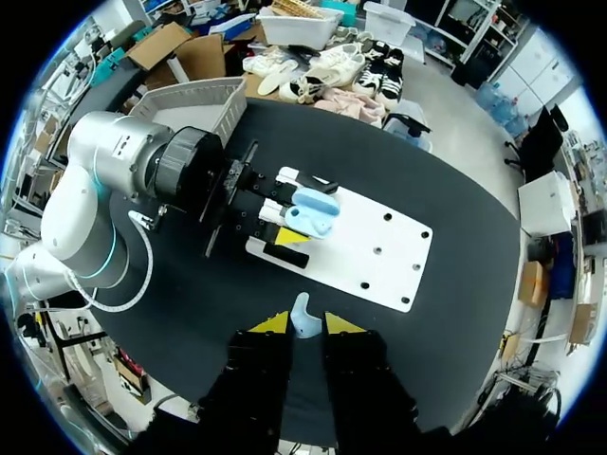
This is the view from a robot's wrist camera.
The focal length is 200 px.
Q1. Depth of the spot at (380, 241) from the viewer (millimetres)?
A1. 316 millimetres.

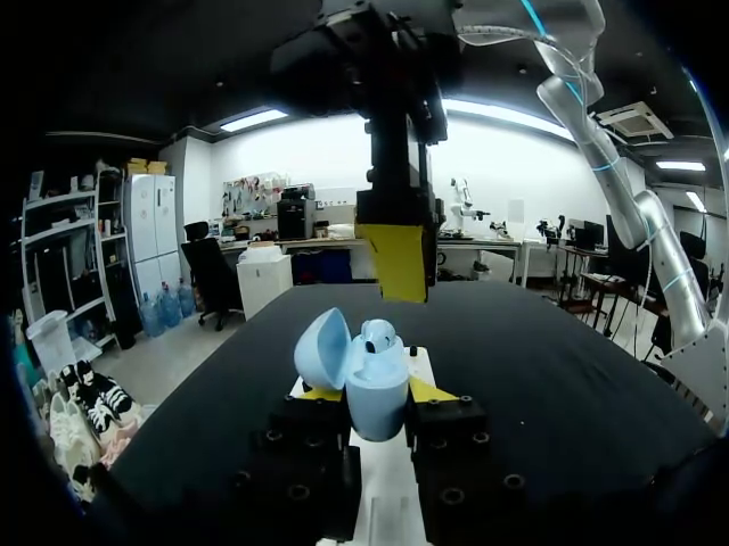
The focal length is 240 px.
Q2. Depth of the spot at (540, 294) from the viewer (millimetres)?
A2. 2884 millimetres.

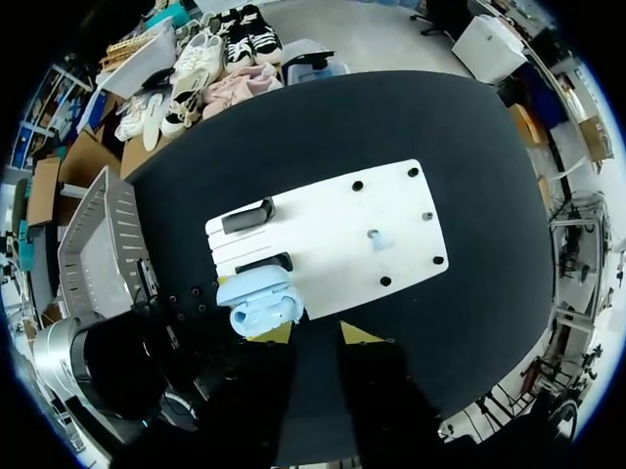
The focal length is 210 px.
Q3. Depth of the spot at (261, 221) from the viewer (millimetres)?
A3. 227 millimetres.

